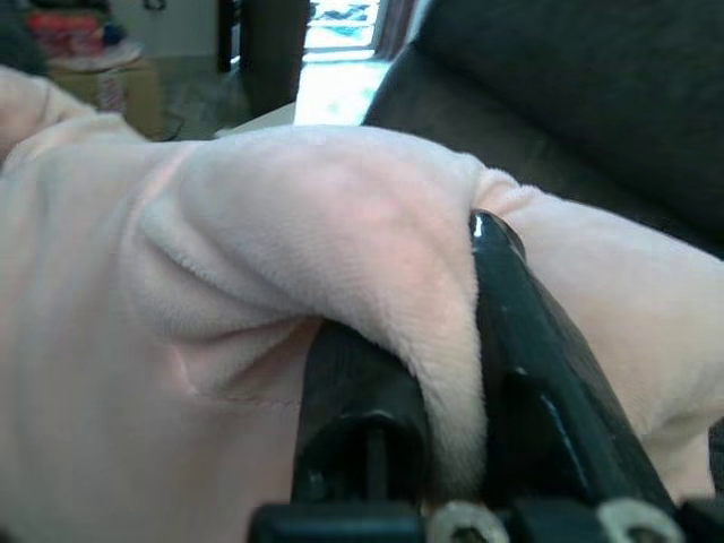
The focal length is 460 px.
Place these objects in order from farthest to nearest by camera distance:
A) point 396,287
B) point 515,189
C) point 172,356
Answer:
point 515,189, point 172,356, point 396,287

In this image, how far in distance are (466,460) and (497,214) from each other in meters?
0.060

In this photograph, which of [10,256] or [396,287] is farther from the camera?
[10,256]

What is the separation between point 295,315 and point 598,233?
0.201ft

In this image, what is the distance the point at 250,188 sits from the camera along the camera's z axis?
0.212 ft

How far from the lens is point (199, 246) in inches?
2.74

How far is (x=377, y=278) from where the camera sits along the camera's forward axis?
0.055 metres

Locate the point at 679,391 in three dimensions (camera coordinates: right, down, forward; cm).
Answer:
(4.8, 1.9, 6.9)

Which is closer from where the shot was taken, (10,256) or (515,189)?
(515,189)

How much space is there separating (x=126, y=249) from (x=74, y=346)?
4.1 centimetres

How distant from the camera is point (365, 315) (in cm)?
5.6

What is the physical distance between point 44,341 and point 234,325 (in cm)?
7.4

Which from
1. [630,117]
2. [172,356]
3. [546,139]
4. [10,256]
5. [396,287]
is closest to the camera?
[396,287]

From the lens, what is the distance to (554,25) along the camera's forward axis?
0.477 meters

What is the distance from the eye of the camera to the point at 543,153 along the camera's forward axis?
1.688ft

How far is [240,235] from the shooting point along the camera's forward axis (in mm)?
64

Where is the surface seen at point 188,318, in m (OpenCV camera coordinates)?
(-0.029, 0.009, 0.076)

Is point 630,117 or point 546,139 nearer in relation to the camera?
point 630,117

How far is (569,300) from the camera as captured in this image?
0.079 m

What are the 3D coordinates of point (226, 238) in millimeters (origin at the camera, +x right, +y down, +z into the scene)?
(-20, -4, 66)

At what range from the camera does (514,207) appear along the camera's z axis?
0.348 feet

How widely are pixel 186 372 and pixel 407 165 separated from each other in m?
0.056

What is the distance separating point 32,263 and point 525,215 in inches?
5.41
